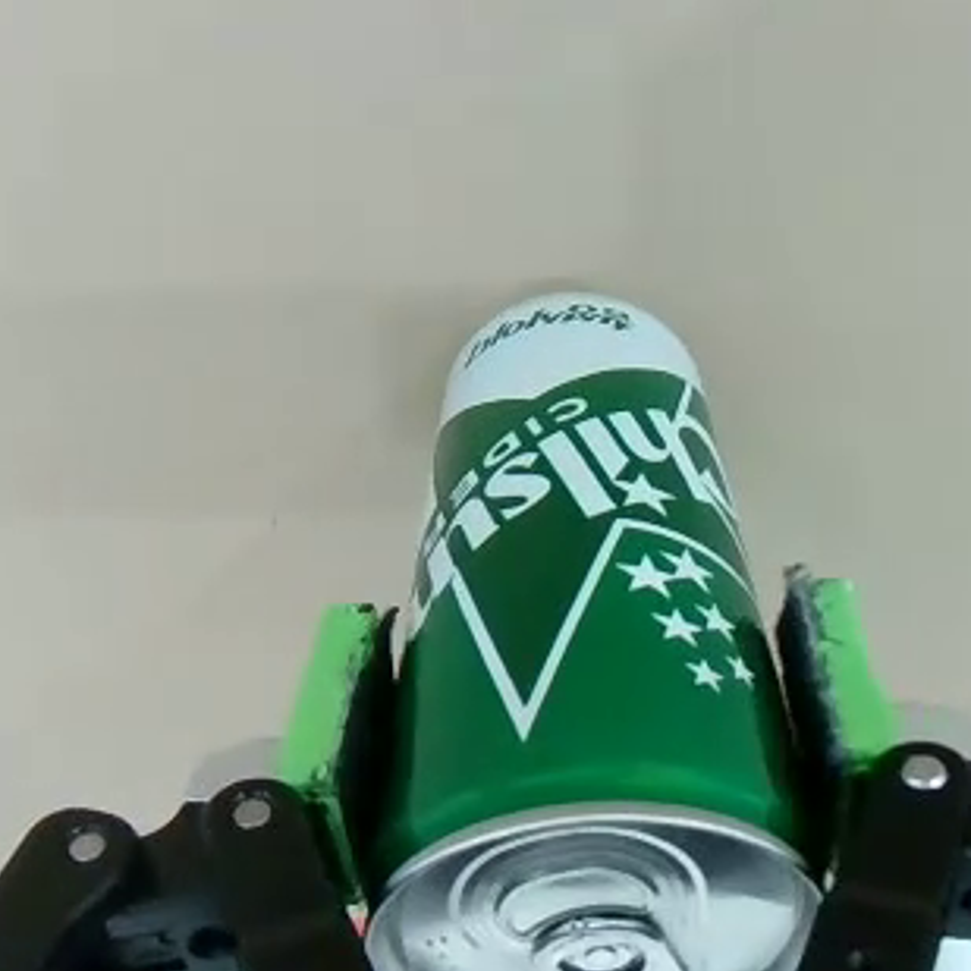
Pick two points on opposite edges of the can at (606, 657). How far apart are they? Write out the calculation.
True span: about 4.4 cm
Opposite edges: (401, 661), (769, 654)
Span in the image = sqrt((769 - 401)^2 + (661 - 654)^2) = 368 px
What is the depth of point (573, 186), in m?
0.214
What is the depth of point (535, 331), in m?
0.201
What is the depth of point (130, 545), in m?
0.244
